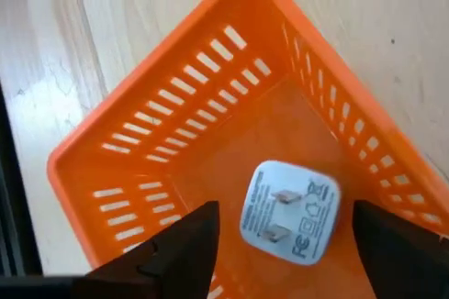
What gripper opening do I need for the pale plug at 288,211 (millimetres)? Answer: 32 millimetres wide.
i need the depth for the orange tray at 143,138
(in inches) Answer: The camera is 5.3 inches from the orange tray at 143,138.
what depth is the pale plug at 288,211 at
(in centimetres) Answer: Close to 10.6 centimetres.
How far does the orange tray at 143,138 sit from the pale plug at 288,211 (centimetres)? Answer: It's about 7.4 centimetres.
